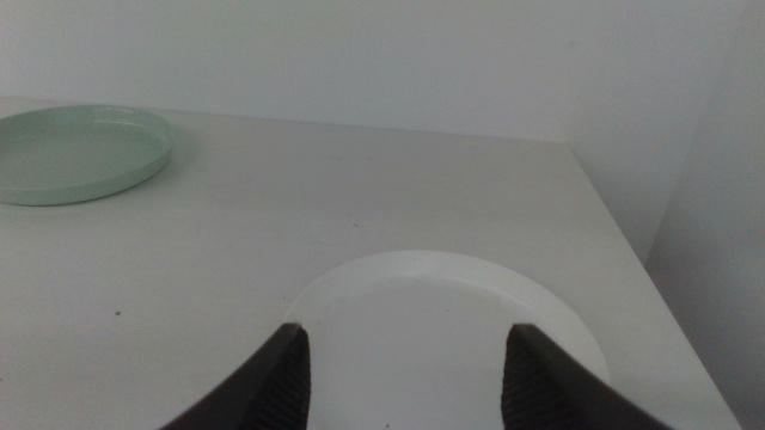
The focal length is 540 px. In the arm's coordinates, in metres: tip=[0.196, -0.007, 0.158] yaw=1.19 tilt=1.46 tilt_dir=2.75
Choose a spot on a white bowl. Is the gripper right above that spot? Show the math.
White bowl: at (448, 323)
Going straight down, the gripper lands: below the image
Error right in the image ≈ 0.042 m
Error up in the image ≈ 0.193 m
Image right, in the arm's axes = (cos(yaw), sin(yaw)) = (cos(1.19), sin(1.19)) = (0.372, 0.928)
Image up, in the arm's axes = (-sin(yaw), cos(yaw)) = (-0.928, 0.372)
Move = error right × image right + error up × image up = 0.042 × (0.372, 0.928) + 0.193 × (-0.928, 0.372) = (-0.163, 0.111) m
Target = tip + move = (0.196, -0.007) + (-0.163, 0.111) = (0.033, 0.104) m
Distance to move = √((-0.163)² + 0.111²) = 0.197 m
Lined up (within 0.02 m)? 0.197 ≥ 0.02, so no
